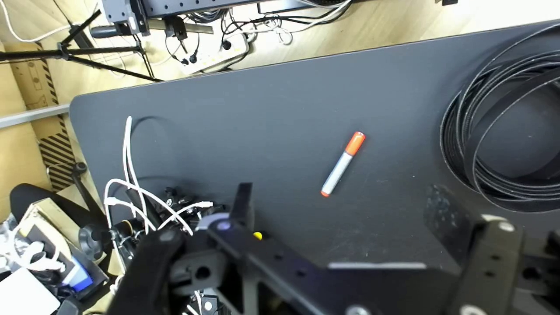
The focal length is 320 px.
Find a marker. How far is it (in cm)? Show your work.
Pixel: (358, 137)
Edge pixels: (322, 195), (362, 132)
Span in pixels = √((362 - 322)² + (195 - 132)²) = 75 px
Real span ≈ 13.2 cm
Distance from the camera = focal length · real span / span in pixels = 320 · 13.2 / 75 = 56.3 cm
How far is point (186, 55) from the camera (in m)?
1.394
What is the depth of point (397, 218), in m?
0.565
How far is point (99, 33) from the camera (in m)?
0.699
